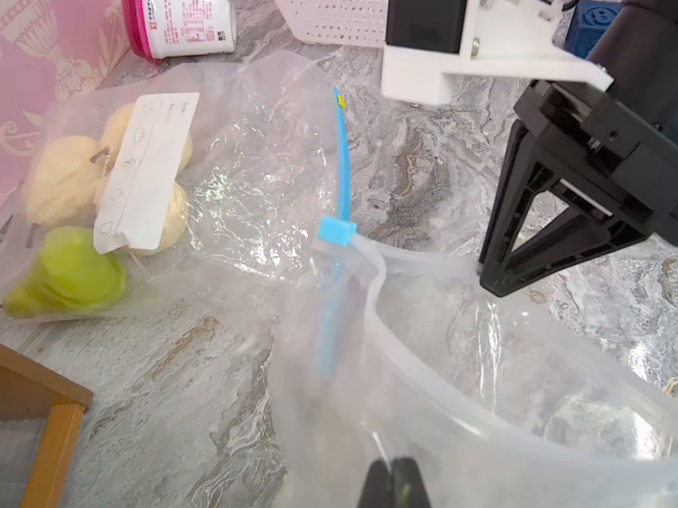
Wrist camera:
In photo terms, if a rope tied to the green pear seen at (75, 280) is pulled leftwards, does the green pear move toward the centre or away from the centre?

Away from the centre.

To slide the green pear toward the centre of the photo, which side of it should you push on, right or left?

Left.

